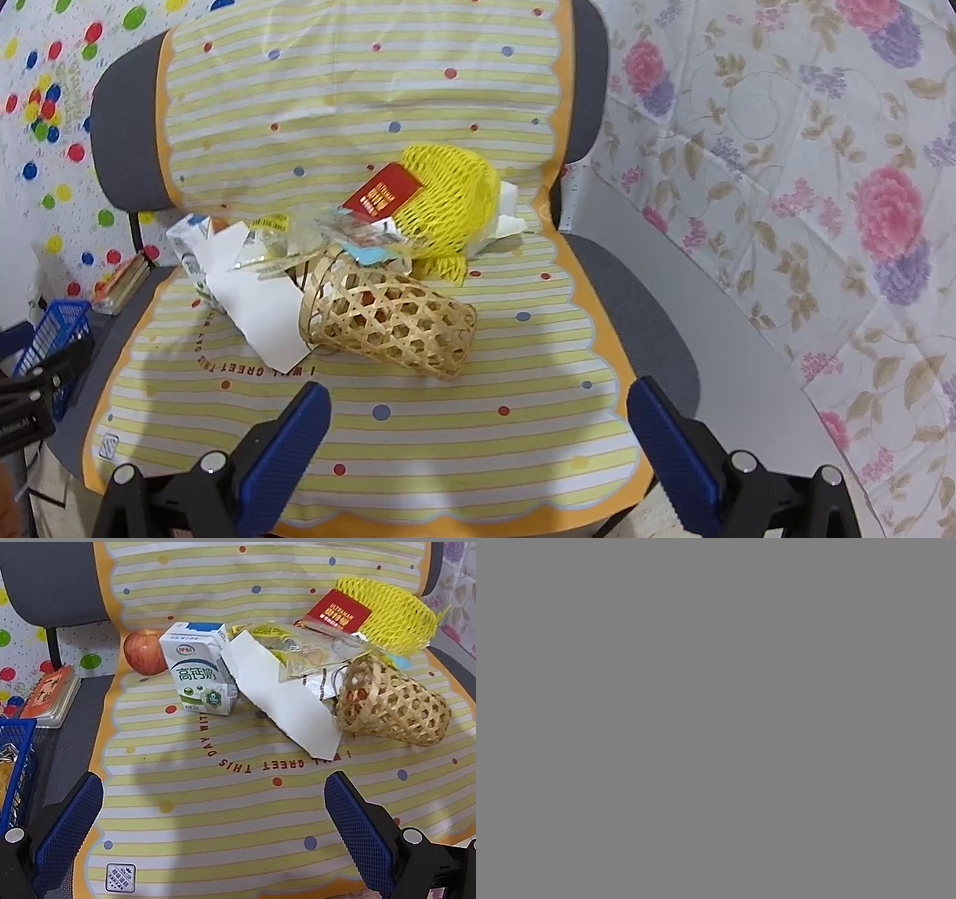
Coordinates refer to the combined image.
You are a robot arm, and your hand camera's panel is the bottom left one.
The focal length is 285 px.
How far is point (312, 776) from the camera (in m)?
0.277
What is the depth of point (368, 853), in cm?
6.9
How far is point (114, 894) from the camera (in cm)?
20.3
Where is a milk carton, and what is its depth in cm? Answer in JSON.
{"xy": [200, 673], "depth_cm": 31.9}
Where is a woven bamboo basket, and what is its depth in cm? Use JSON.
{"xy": [394, 706], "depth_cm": 25.0}
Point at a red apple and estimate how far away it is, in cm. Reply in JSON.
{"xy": [143, 650], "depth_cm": 40.7}
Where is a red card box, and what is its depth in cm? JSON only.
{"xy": [339, 613], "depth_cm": 38.0}
